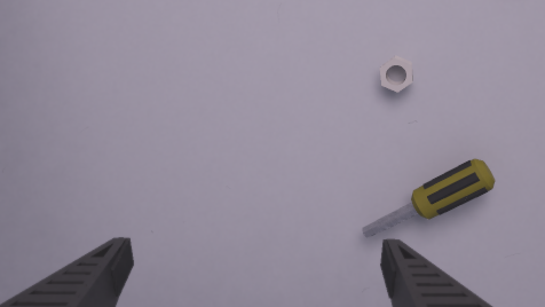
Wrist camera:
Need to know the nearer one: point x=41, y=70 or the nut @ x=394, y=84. nut @ x=394, y=84
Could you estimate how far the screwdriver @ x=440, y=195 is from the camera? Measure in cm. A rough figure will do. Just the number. 25
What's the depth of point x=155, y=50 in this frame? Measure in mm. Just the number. 297
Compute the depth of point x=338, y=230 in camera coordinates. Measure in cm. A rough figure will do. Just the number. 30
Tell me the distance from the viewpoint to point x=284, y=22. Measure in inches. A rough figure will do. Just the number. 10
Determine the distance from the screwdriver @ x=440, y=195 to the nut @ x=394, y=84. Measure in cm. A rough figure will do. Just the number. 6
